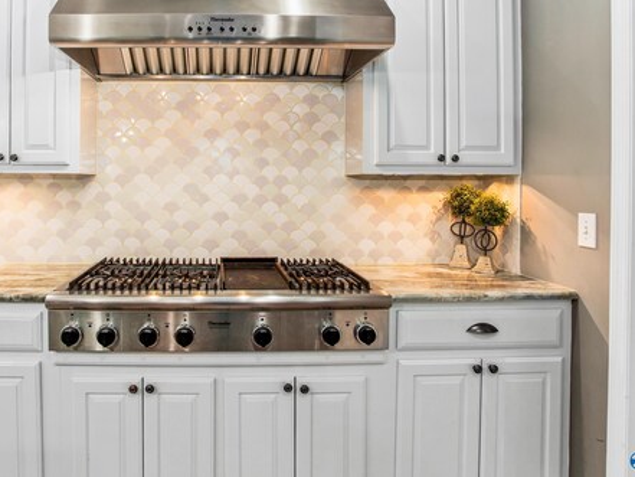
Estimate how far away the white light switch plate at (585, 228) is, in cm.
193.8
